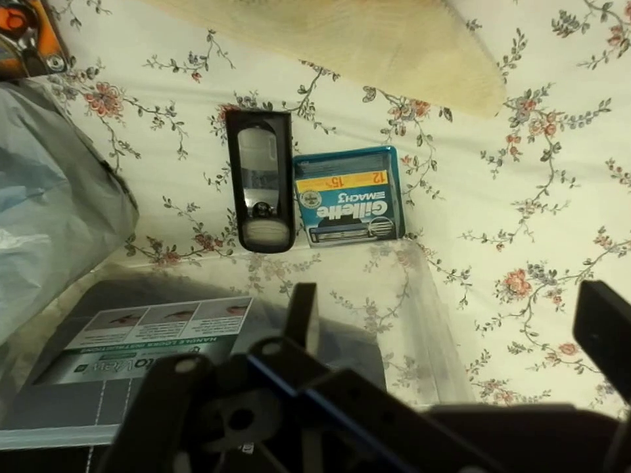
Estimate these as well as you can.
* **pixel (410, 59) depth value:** 15 in.
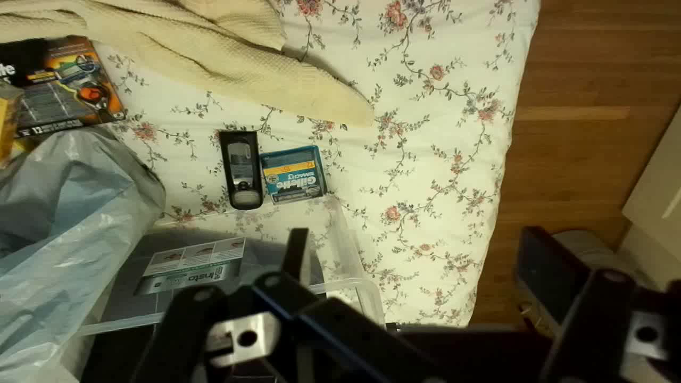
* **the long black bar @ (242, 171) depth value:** 27 in.
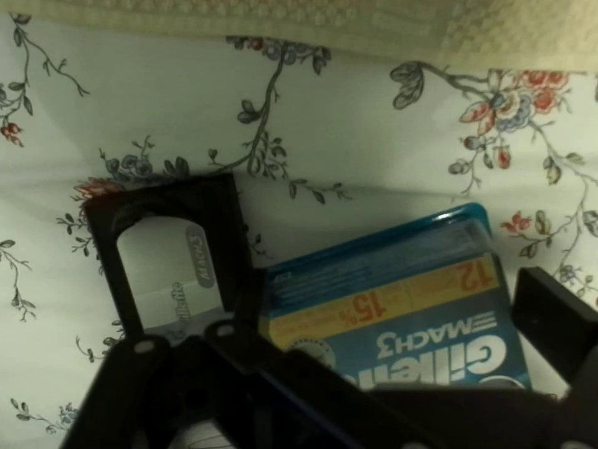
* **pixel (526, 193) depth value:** 7 in.
